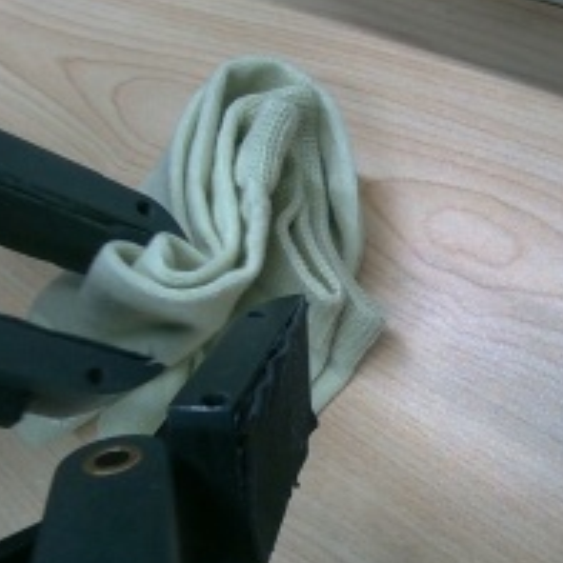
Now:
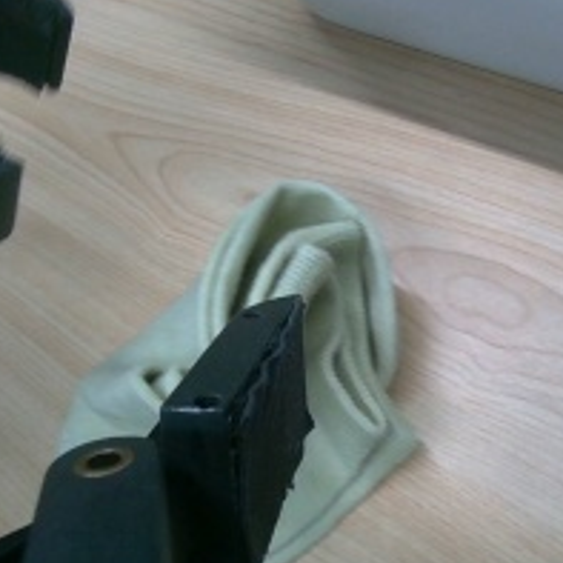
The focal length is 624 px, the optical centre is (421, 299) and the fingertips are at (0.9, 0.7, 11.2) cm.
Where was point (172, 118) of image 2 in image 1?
[129, 41]
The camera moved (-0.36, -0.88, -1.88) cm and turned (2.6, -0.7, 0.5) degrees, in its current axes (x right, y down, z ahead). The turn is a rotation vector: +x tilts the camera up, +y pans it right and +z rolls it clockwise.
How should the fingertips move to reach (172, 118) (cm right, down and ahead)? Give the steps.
Match in image 1: (129, 41)
Lens distortion: small
Without the rotation = (129, 41) rotated by (-2.6, 0.7, -0.5) degrees = (141, 77)
Shift in y = 77 − 118 = -41 px
Pixels from centre = 77 − 299 = -222 px
Depth = (focal length × move down − pixels from centre × move ahead) / shift = (624 × (-0.88) − (-222) × (-1.88)) / (-41) = (-549.12 − 417.36) / (-41) = -966.48 / (-41) = 23.6 cm
Right of the camera = (x − centre x) × depth / focal length = (172 − 421) × 23.6 / 624 = -9.4 cm
Down from the camera = (y − centre y) × depth / focal length = (118 − 299) × 23.6 / 624 = -6.8 cm
From the fingertips = (right, down, depth) − fingertips = (-9.4, -6.8, 23.6) − (0.9, 0.7, 11.2) = (-10.3, -7.5, 12.4) cm
Would the fingertips close on that exact spot? no
